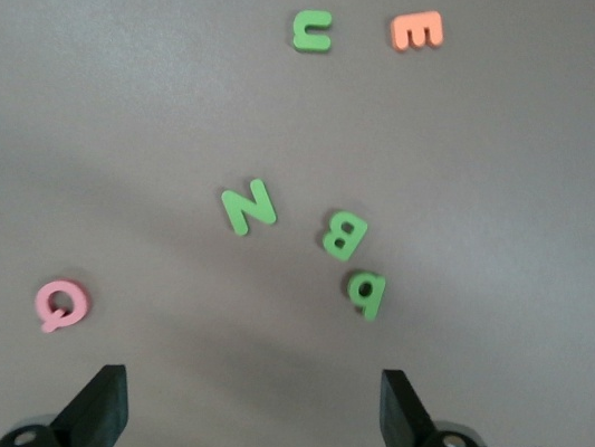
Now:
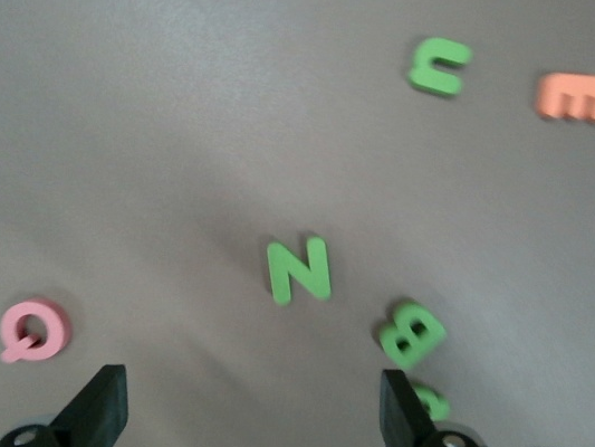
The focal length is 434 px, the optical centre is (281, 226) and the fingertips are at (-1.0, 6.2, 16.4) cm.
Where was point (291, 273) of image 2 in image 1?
[243, 210]
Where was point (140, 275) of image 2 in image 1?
[132, 241]
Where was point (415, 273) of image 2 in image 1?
[335, 188]
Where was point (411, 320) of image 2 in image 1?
[341, 223]
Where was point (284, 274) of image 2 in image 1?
[238, 212]
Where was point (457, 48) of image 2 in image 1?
[322, 15]
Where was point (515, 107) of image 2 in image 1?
[375, 49]
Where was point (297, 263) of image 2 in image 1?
[246, 201]
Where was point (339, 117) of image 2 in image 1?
[250, 86]
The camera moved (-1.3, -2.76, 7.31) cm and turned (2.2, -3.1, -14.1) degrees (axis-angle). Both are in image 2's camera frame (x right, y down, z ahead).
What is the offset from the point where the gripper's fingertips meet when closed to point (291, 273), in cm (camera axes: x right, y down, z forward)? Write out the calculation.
Match in image 1: (243, 210)
Lens distortion: small
Corrected for the turn = (243, 210) rotated by (-2.2, 3.1, 14.1) degrees = (269, 221)
Parallax in y = 221 - 273 = -52 px
Pixels from centre = 221 - 226 = -5 px
Depth = (focal length · move down - pixels from centre · move ahead) / parallax = (434 · (-2.76) - (-5) · 7.31) / (-52) = (-1197.84 - (-36.55)) / (-52) = -1161.29 / (-52) = 22.3 cm
Right of the camera = (x - centre x) · depth / focal length = (291 - 281) · 22.3 / 434 = 0.5 cm
Down from the camera = (y - centre y) · depth / focal length = (273 - 226) · 22.3 / 434 = 2.4 cm
From the fingertips = (right, down, depth) - fingertips = (0.5, 2.4, 22.3) - (-1.0, 6.2, 16.4) = (1.5, -3.8, 5.9) cm
Between the fingers? no
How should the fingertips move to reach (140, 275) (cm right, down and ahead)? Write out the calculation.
Match in image 1: (132, 241)
Lens distortion: small
Corrected for the turn = (132, 241) rotated by (-2.2, 3.1, 14.1) degrees = (156, 224)
Parallax in y = 224 - 275 = -51 px
Pixels from centre = 224 - 226 = -2 px
Depth = (focal length · move down - pixels from centre · move ahead) / parallax = (434 · (-2.76) - (-2) · 7.31) / (-51) = (-1197.84 - (-14.62)) / (-51) = -1183.22 / (-51) = 23.2 cm
Right of the camera = (x - centre x) · depth / focal length = (140 - 281) · 23.2 / 434 = -7.5 cm
Down from the camera = (y - centre y) · depth / focal length = (275 - 226) · 23.2 / 434 = 2.6 cm
From the fingertips = (right, down, depth) - fingertips = (-7.5, 2.6, 23.2) - (-1.0, 6.2, 16.4) = (-6.5, -3.6, 6.8) cm
Between the fingers? no
